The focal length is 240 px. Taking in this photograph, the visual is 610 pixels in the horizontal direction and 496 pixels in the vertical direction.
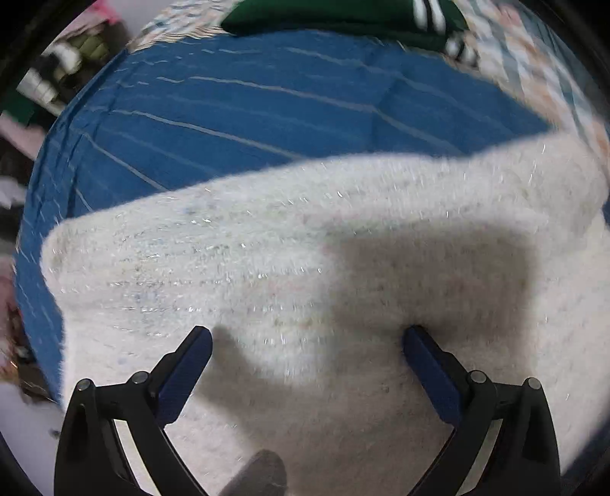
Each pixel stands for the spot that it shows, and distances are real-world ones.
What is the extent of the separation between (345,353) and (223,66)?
289mm

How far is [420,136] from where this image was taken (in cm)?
13.1

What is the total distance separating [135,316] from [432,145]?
0.251 meters

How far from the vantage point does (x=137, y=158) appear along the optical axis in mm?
173

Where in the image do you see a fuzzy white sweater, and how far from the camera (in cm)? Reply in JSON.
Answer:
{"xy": [290, 275], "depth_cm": 13.0}

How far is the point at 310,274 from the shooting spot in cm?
12.8

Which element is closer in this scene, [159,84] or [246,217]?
[246,217]

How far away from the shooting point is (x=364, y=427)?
0.107 meters

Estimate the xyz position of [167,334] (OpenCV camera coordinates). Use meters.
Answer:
(-0.097, 0.053, 0.136)

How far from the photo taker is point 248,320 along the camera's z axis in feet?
0.426

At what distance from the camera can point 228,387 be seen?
0.410ft

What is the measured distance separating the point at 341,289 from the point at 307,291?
0.061 feet

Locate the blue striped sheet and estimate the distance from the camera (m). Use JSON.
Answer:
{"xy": [229, 107], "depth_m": 0.161}

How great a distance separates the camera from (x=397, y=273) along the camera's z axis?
0.392ft

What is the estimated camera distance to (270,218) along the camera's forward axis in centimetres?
13.7

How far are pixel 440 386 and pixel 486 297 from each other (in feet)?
0.232

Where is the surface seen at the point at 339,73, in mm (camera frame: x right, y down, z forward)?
(27, -154, 150)
